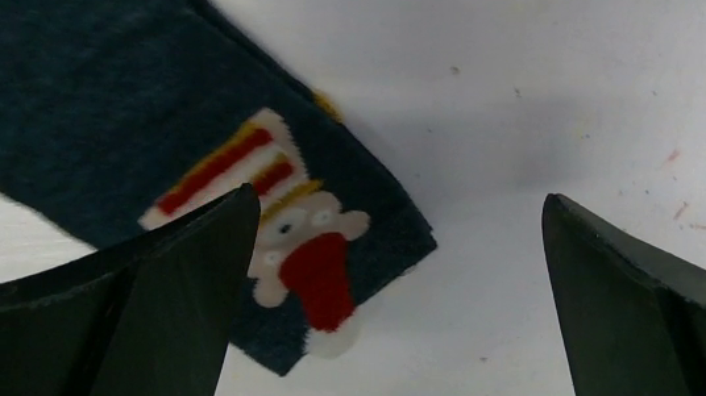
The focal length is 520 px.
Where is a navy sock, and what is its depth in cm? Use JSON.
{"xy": [119, 86], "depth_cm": 15.0}
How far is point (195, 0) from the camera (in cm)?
15.4
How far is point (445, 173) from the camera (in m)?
0.19
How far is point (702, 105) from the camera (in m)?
0.21
